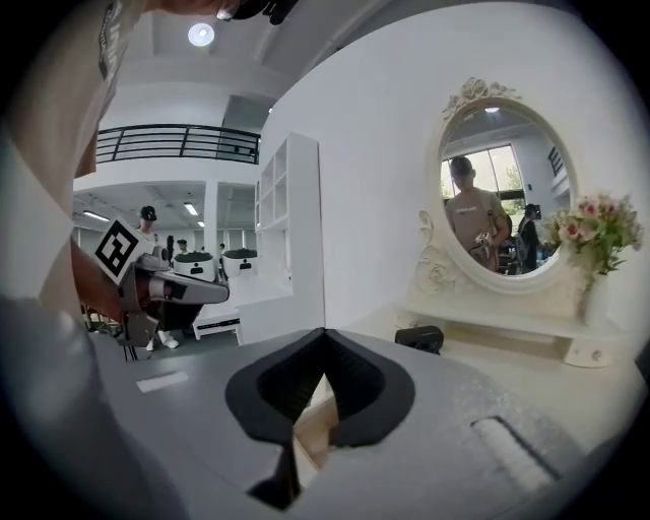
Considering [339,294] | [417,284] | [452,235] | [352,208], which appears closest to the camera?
[452,235]

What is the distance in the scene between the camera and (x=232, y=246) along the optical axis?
5558 millimetres

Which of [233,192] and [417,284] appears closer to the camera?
[417,284]

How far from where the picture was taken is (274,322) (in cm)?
87.7

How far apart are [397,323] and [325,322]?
0.718 meters

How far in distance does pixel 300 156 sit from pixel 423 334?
3.864 feet

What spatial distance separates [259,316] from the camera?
0.823 m

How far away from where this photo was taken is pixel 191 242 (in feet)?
14.904

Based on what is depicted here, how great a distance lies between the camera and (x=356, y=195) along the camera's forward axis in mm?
793

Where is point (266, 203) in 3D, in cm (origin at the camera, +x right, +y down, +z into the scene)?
(-58.8, -49.9, 144.8)

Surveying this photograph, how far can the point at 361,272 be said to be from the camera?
80.3 centimetres

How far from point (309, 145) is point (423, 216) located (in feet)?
3.190

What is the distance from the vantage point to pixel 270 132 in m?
2.099

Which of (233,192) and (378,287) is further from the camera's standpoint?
(233,192)

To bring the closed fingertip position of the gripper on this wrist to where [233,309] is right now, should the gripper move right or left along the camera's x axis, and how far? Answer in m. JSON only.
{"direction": "left", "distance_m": 0.529}

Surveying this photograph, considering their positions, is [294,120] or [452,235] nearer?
[452,235]

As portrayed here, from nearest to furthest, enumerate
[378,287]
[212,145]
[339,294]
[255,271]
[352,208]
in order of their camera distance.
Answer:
[378,287], [352,208], [339,294], [255,271], [212,145]

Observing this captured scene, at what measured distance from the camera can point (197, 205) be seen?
3122mm

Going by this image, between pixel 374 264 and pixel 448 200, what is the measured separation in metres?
0.421

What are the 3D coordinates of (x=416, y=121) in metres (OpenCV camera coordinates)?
(0.384, -0.556, 0.472)

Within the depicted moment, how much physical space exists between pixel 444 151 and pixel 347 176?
52.5 cm

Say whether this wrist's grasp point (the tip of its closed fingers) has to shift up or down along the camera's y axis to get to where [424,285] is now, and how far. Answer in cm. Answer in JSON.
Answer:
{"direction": "down", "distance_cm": 6.6}

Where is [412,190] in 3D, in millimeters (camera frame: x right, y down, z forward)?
(349, -252, 545)

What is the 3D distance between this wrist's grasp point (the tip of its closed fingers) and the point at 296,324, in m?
0.972

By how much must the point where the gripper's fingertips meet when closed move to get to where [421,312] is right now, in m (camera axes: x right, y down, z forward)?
(0.297, 0.124, 0.298)

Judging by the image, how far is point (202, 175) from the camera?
6.871 ft

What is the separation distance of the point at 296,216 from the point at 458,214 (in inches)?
33.31
